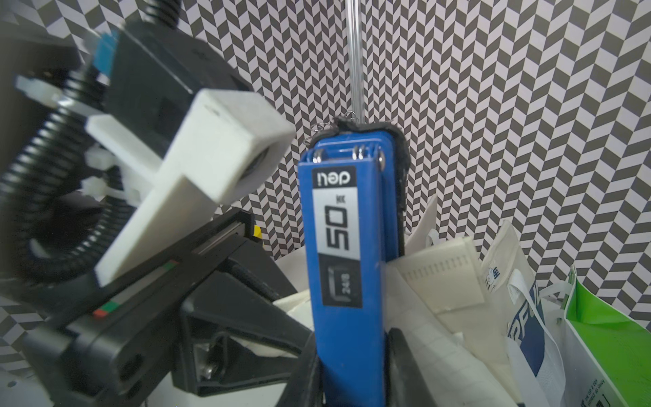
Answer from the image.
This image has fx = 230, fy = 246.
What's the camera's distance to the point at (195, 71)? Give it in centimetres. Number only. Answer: 6.4
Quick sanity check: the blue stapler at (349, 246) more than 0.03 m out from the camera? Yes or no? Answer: Yes
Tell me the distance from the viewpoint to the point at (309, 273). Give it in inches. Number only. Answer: 2.7
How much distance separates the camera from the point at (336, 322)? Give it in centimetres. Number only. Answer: 6.9
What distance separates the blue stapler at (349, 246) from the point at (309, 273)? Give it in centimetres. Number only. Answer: 1.5
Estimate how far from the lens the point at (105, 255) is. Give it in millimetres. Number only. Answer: 98
